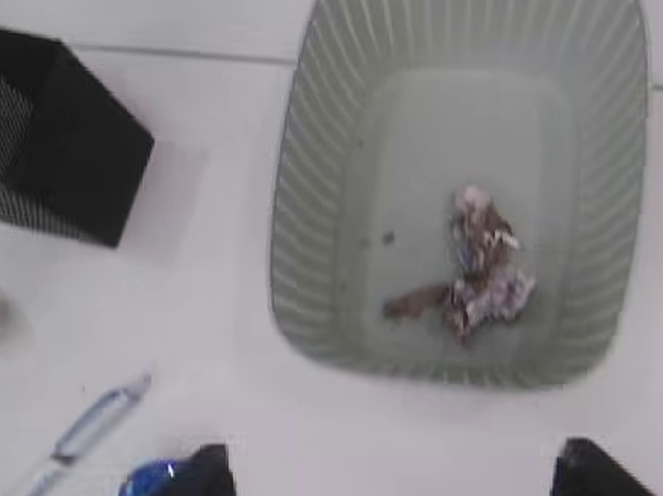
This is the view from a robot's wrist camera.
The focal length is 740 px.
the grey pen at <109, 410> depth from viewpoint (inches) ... 15.6
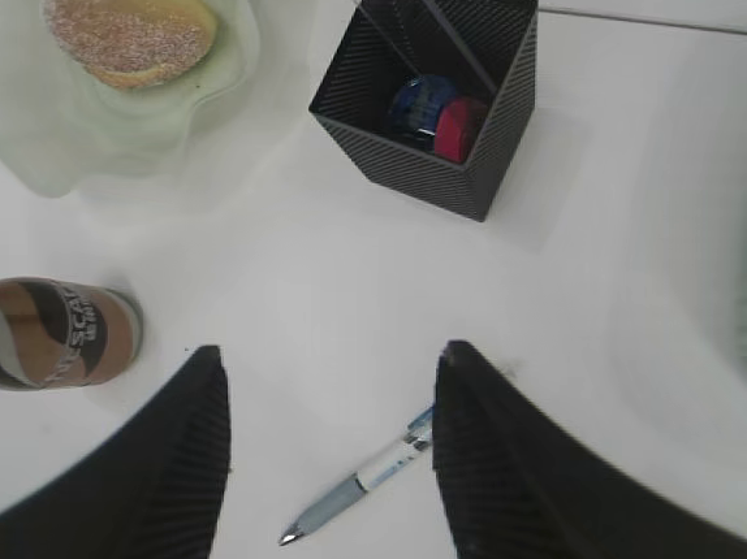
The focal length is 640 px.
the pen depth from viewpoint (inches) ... 13.1
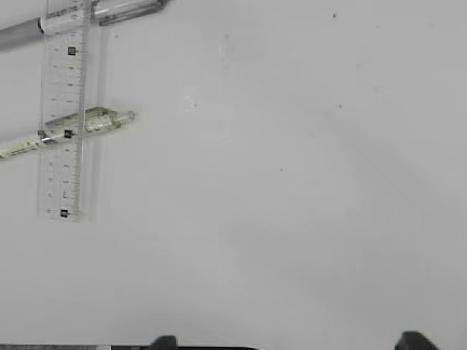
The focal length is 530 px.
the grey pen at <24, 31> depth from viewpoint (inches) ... 13.1
